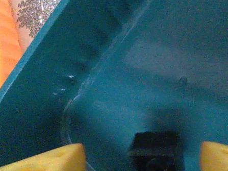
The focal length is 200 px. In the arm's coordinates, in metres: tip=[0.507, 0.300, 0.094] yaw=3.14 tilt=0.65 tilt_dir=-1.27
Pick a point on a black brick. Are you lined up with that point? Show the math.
Black brick: at (154, 163)
Spot straight below the gripper: (154, 142)
Error right in the picture ≈ 0.000 m
Error up in the picture ≈ -0.013 m
Picture right, in the arm's axes = (cos(yaw), sin(yaw)) = (cos(3.14), sin(3.14)) = (-1.000, 0.002)
Picture up, in the arm's axes = (-sin(yaw), cos(yaw)) = (-0.002, -1.000)
Move = error right * picture right + error up * picture up = 0.000 * (-1.000, 0.002) + (-0.013) * (-0.002, -1.000) = (0.000, 0.013) m
Goal = tip + move = (0.507, 0.300) + (0.000, 0.013) = (0.507, 0.313) m
Distance to move = sqrt(0.000^2 + 0.013^2) = 0.013 m
Lined up (within 0.02 m)? 0.013 < 0.02, so yes
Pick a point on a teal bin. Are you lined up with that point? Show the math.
Teal bin: at (128, 31)
Spot straight below the gripper: (154, 142)
Error right in the picture ≈ -0.025 m
Error up in the picture ≈ 0.088 m
Picture right, in the arm's axes = (cos(yaw), sin(yaw)) = (cos(3.14), sin(3.14)) = (-1.000, 0.002)
Picture up, in the arm's axes = (-sin(yaw), cos(yaw)) = (-0.002, -1.000)
Move = error right * picture right + error up * picture up = -0.025 * (-1.000, 0.002) + 0.088 * (-0.002, -1.000) = (0.025, -0.088) m
Goal = tip + move = (0.507, 0.300) + (0.025, -0.088) = (0.532, 0.212) m
Distance to move = sqrt(0.025^2 + (-0.088)^2) = 0.091 m
Lined up (within 0.02 m)? 0.091 >= 0.02, so no
